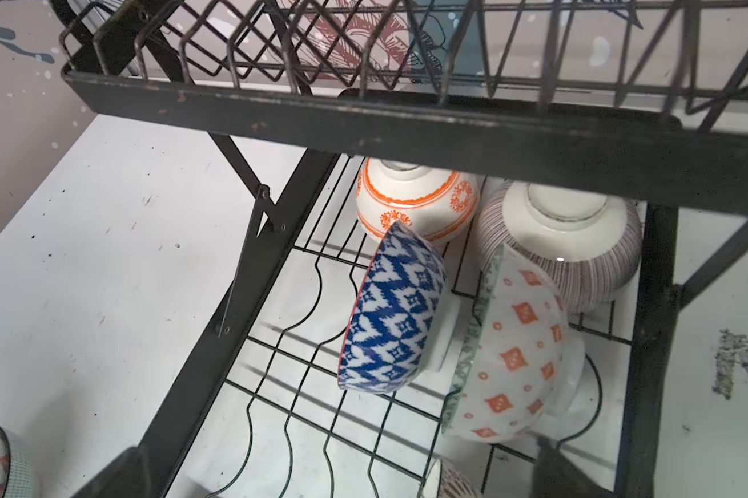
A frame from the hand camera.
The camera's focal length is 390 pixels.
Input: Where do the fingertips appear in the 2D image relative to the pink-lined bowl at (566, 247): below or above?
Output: below
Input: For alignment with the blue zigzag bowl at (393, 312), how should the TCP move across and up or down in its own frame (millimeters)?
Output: right by 32 millimetres, then down by 42 millimetres
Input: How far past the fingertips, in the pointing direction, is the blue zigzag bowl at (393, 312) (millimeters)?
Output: 118 millimetres
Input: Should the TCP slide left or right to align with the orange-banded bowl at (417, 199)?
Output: right
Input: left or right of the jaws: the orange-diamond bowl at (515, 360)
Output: right
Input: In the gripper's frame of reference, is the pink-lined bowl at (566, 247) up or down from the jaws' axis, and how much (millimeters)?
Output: down by 26 millimetres
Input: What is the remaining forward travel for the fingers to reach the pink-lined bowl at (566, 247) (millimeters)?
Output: 160 millimetres
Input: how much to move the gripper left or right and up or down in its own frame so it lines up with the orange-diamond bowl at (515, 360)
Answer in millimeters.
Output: right by 87 millimetres, then down by 43 millimetres
